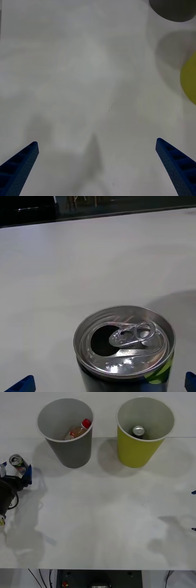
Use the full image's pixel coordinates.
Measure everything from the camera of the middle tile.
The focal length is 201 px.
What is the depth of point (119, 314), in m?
0.118
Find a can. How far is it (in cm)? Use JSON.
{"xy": [124, 378], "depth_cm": 8.7}
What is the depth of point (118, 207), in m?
3.808
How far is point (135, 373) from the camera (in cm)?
8.8
